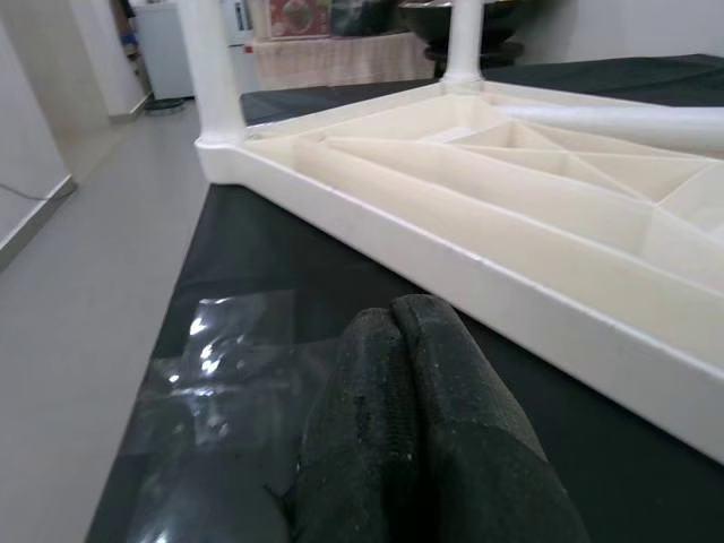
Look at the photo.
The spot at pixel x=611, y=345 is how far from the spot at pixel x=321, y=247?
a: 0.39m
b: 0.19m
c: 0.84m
b
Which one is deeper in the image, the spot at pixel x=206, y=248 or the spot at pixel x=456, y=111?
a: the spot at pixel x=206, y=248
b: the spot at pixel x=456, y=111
b
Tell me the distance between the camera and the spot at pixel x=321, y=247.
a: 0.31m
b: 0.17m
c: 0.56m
a
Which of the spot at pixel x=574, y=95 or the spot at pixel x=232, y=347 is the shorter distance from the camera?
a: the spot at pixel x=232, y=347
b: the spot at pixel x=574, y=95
a
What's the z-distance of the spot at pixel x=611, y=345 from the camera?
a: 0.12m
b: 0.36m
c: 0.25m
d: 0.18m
d
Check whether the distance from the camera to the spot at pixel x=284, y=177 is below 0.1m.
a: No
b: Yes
a
